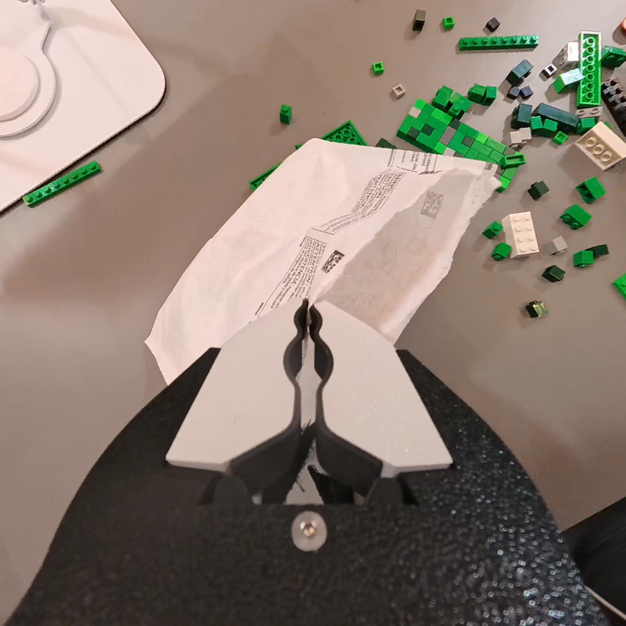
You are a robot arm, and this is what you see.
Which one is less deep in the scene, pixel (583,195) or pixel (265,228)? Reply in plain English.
Pixel (265,228), by the look of it.
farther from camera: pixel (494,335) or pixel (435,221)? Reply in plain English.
Pixel (494,335) is the farther one.
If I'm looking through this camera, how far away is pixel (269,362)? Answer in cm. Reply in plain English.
Maybe 9 cm.
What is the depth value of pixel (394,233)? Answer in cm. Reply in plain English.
14 cm from the camera.
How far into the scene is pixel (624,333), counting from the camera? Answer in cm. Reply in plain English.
The camera is 23 cm from pixel (624,333).
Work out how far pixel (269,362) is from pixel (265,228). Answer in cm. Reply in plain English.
Roughly 14 cm.
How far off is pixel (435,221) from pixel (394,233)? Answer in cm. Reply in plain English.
About 2 cm.
